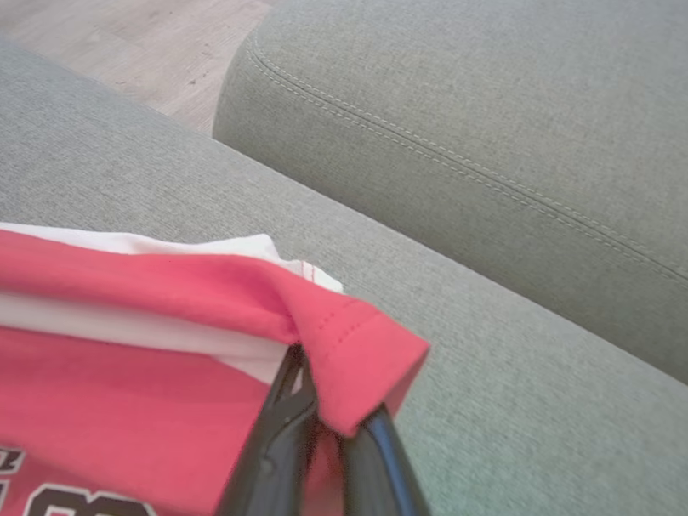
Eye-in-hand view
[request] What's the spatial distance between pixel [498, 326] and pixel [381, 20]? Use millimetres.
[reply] Around 285 millimetres.
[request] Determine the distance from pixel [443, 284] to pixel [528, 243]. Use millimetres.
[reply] Around 122 millimetres.
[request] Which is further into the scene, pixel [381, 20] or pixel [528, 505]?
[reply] Pixel [381, 20].
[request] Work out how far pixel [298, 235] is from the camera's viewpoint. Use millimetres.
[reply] Around 211 millimetres.
